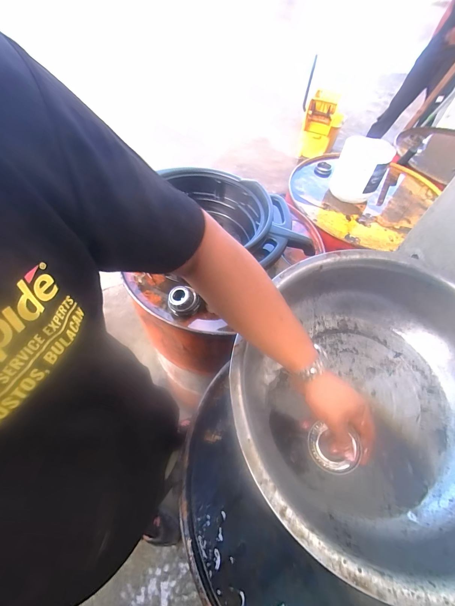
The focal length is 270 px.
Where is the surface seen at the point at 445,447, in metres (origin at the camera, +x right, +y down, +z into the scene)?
(0.406, 0.269, 0.494)

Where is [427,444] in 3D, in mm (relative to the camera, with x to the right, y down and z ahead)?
(379, 268, 502)

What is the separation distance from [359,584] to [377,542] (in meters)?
0.102

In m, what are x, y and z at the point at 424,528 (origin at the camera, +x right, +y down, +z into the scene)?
(0.306, 0.350, 0.412)

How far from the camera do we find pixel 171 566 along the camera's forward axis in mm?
1012

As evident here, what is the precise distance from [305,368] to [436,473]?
1.177 feet

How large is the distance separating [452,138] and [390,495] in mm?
1579

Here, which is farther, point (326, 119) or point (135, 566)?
point (326, 119)

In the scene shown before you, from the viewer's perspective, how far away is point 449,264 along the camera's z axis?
0.519 m

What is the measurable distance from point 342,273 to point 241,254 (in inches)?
11.78

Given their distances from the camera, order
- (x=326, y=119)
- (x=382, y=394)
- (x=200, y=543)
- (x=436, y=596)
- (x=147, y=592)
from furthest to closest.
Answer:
(x=326, y=119) → (x=147, y=592) → (x=382, y=394) → (x=200, y=543) → (x=436, y=596)

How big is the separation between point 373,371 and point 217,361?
1.273 feet

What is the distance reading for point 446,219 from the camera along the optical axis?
49.2 cm

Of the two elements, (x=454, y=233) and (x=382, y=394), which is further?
(x=382, y=394)

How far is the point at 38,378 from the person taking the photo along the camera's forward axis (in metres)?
0.169

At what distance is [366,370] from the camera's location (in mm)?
570

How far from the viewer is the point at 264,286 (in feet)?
1.163

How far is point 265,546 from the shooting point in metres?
0.418

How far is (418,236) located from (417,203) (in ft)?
1.754

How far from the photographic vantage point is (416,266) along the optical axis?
514 mm

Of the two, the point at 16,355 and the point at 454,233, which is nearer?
the point at 16,355

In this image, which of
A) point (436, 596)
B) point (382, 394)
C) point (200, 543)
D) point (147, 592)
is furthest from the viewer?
point (147, 592)

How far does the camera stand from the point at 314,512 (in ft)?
1.360
